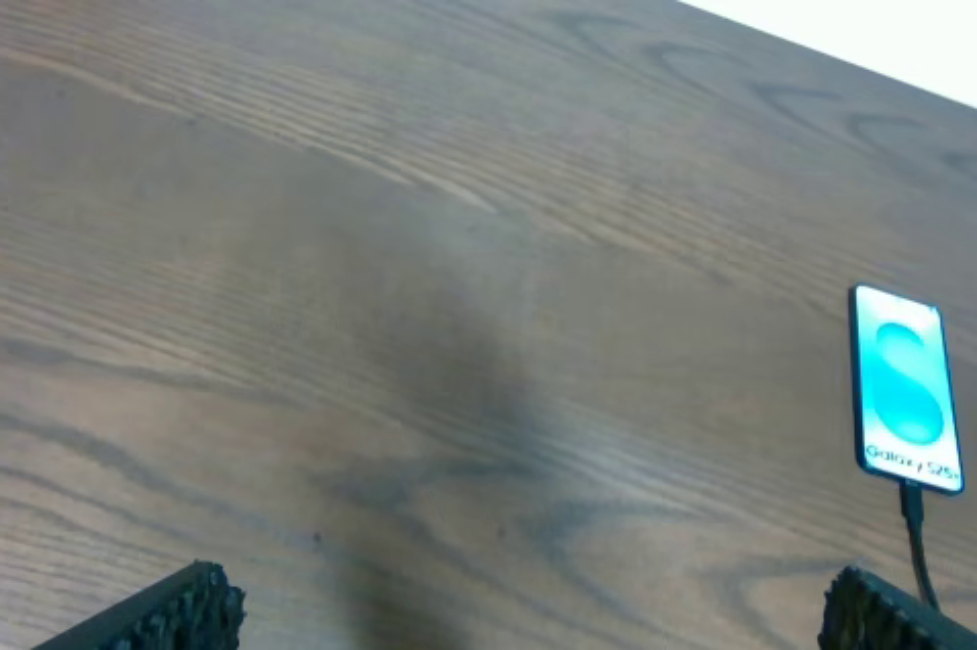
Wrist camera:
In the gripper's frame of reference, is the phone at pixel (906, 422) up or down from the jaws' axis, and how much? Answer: Down by 161 mm.
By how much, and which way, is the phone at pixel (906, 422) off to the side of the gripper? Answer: Right by 255 mm.
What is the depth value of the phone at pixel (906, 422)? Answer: 455 mm.
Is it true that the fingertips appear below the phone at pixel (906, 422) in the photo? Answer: Yes.
